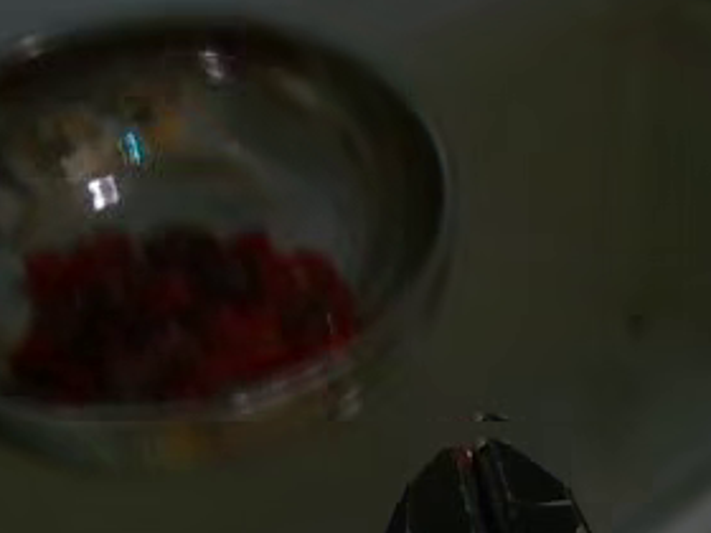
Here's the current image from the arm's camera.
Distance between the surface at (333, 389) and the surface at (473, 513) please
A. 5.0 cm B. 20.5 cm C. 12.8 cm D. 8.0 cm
B. 20.5 cm
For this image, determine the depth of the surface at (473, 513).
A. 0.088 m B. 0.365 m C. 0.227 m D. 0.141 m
A. 0.088 m
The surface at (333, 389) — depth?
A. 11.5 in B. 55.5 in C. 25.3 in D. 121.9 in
A. 11.5 in
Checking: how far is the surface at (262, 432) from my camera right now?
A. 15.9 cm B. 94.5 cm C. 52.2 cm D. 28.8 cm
D. 28.8 cm
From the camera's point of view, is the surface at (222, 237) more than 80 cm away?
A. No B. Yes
A. No
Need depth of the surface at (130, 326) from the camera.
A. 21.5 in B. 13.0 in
B. 13.0 in
